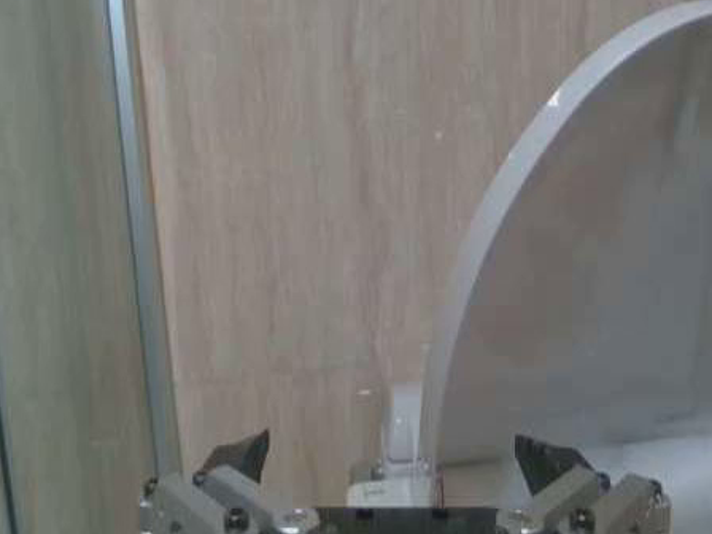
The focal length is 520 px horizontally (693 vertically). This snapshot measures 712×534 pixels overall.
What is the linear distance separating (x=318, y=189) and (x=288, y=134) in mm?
86

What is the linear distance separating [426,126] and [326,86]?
0.177 meters

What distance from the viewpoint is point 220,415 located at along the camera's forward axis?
91.1 centimetres

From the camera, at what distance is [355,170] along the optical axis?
0.884 meters

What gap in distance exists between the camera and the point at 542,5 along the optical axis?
2.834 feet

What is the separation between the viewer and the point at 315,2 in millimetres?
861

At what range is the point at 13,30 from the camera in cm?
83.5

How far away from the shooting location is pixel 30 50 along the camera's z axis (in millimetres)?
833

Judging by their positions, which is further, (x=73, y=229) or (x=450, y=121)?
(x=450, y=121)

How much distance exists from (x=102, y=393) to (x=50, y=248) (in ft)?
0.568

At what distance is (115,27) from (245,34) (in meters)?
0.201

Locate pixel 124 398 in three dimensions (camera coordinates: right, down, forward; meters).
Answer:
(-0.377, 0.162, 0.842)

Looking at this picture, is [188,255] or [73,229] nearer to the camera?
[73,229]

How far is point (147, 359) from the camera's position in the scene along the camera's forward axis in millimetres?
900

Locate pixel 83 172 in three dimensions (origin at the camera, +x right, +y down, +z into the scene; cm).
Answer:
(-41.5, -10.7, 79.6)

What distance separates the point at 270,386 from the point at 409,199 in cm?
34.7

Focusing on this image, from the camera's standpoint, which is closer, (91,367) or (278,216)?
(91,367)

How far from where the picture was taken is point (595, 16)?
866mm

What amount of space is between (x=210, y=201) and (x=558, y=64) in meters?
0.623

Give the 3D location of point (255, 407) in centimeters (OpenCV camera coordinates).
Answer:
(-17.8, 18.9, 91.0)

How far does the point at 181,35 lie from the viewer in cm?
86.8
